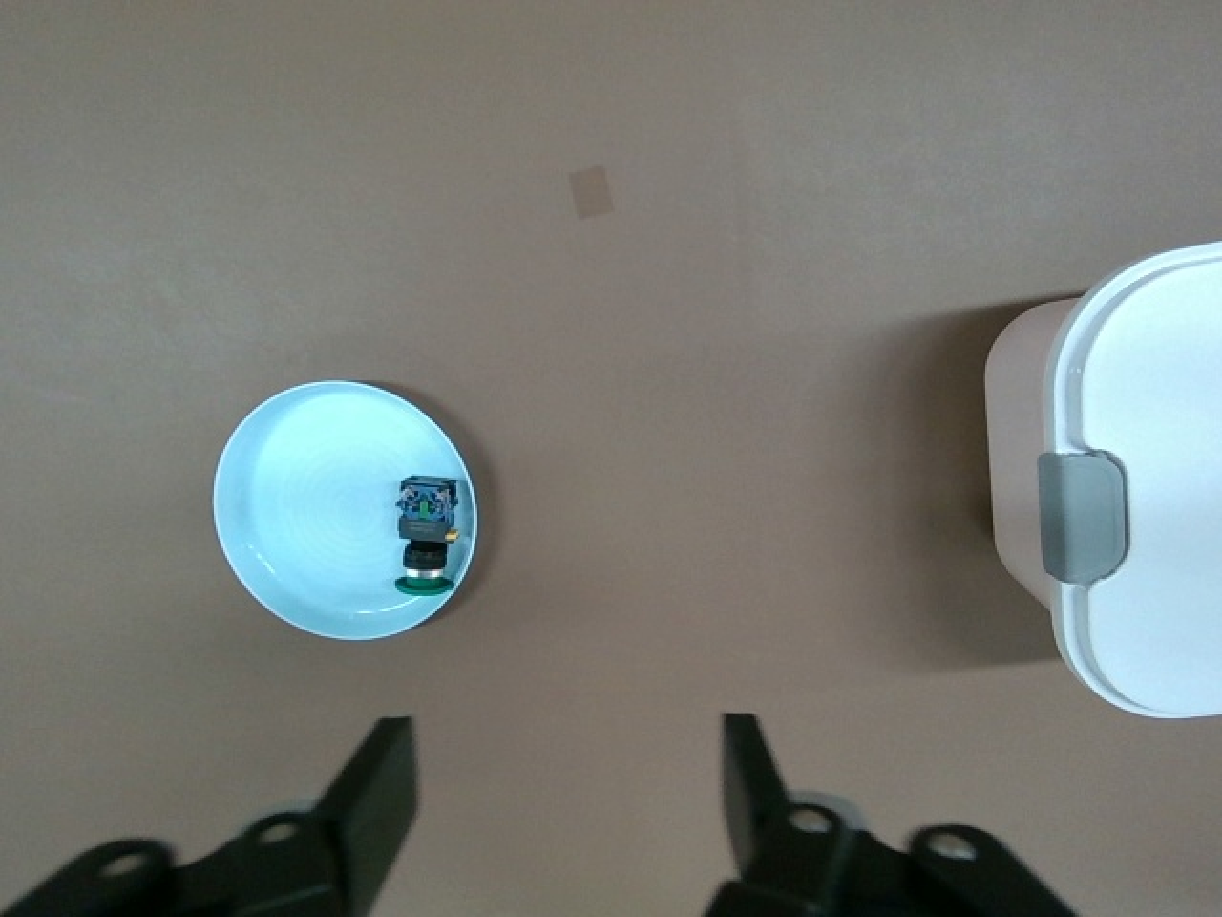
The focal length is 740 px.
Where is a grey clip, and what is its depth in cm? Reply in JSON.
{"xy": [1079, 516], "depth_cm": 35.8}
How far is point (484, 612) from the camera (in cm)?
54.3
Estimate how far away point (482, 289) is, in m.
0.499
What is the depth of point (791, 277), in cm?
49.0
